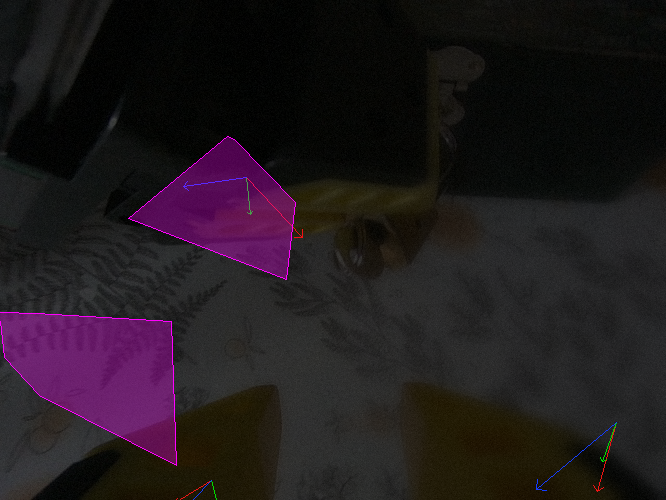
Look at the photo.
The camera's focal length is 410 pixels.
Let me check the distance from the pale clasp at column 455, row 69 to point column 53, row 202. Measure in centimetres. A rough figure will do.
~12 cm.
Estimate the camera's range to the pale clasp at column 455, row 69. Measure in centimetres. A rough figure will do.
~14 cm.
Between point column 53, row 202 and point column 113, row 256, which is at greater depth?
Point column 113, row 256.
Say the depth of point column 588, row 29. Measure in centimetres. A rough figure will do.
~14 cm.
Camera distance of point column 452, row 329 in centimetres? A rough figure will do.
~17 cm.
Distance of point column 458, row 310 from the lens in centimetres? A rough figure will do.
~18 cm.
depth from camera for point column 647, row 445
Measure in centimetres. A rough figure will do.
~16 cm.
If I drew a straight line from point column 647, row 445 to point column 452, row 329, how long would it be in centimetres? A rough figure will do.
~9 cm.
